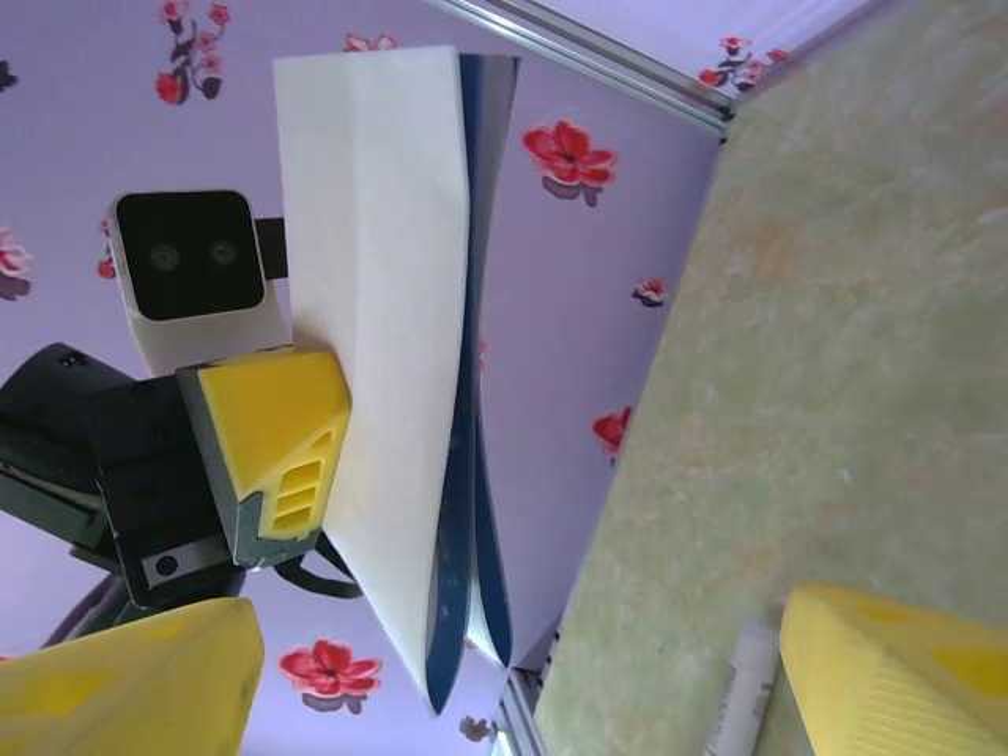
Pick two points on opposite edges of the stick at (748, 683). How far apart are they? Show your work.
Real size ≈ 2.4 cm
Opposite edges: (730, 678), (771, 690)
Apparent size = √((771 − 730)² + (690 − 678)²) = 43 px
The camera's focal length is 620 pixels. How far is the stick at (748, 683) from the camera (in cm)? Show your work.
Distance = focal length × real size / apparent size = 620 × 2.4 / 43 = 34.6 cm
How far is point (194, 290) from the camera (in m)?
0.20
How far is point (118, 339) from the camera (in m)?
0.65
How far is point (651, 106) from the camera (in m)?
0.74
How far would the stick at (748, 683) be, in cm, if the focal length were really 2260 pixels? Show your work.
Distance = focal length × real size / apparent size = 2260 × 2.4 / 43 = 126.1 cm
